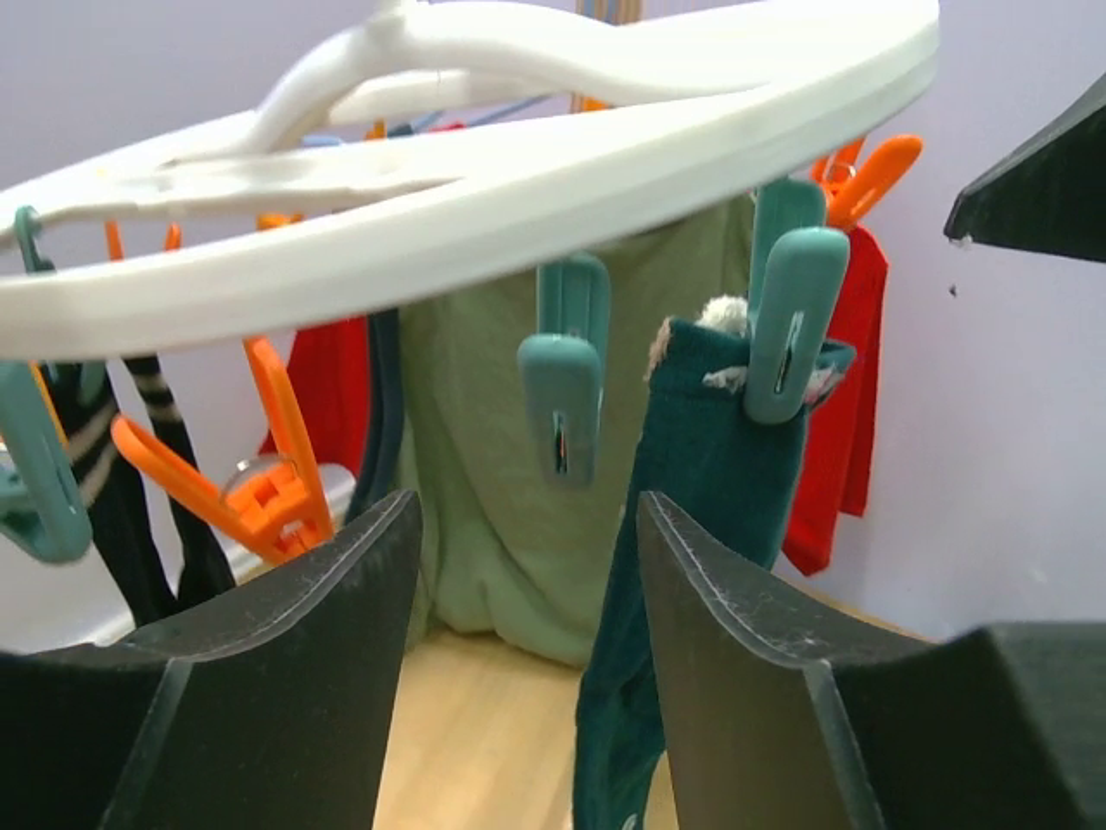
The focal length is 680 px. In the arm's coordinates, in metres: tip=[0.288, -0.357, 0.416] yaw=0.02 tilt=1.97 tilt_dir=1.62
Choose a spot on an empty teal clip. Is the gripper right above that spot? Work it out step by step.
Empty teal clip: at (564, 372)
Going straight down, the gripper lands at: (528, 508)
Error right in the picture ≈ 0.006 m
Error up in the picture ≈ 0.016 m
Picture right, in the arm's axes = (cos(yaw), sin(yaw)) = (cos(0.02), sin(0.02)) = (1.000, 0.020)
Picture up, in the arm's axes = (-sin(yaw), cos(yaw)) = (-0.020, 1.000)
Move = error right * picture right + error up * picture up = 0.006 * (1.000, 0.020) + 0.016 * (-0.020, 1.000) = (0.006, 0.016) m
Target = tip + move = (0.288, -0.357) + (0.006, 0.016) = (0.294, -0.341) m
Length of the move = sqrt(0.006^2 + 0.016^2) = 0.017 m
Lined up (within 0.02 m)? 0.017 < 0.02, so yes
